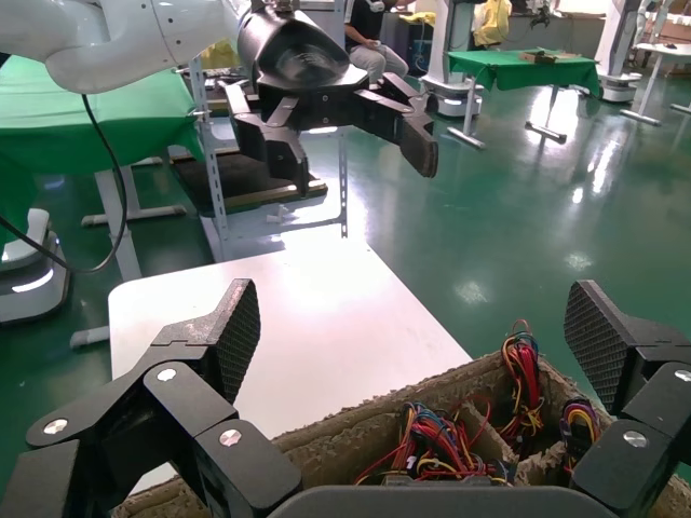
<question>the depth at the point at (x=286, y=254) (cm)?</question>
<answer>113.5 centimetres.</answer>
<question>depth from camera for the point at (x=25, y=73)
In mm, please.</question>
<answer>1832 millimetres.</answer>
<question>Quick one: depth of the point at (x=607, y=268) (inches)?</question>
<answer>87.9 inches.</answer>
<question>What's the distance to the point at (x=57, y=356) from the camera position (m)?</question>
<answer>1.788 metres.</answer>
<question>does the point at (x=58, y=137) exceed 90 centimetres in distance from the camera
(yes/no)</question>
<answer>Yes.</answer>
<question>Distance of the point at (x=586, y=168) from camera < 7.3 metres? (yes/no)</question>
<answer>Yes.</answer>
